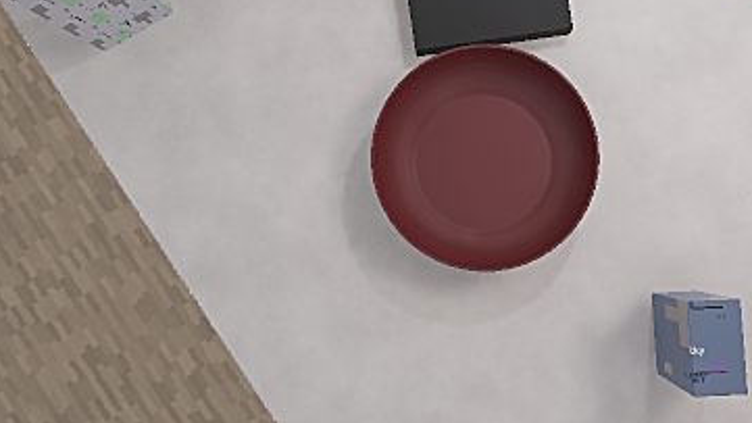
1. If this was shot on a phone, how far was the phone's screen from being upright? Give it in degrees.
83
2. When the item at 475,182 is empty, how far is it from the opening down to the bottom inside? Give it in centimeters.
5
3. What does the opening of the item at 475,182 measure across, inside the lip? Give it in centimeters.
23
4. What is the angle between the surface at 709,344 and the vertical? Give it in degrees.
90
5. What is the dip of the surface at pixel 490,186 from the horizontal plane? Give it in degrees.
0
